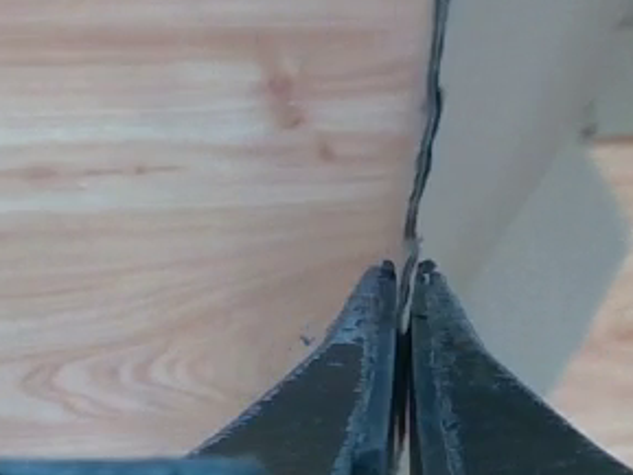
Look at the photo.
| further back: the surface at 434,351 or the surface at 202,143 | the surface at 202,143 |
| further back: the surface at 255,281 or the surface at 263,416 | the surface at 255,281 |
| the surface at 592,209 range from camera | 404 mm |
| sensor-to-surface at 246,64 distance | 410 mm |
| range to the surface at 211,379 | 367 mm |
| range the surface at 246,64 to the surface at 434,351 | 319 mm |
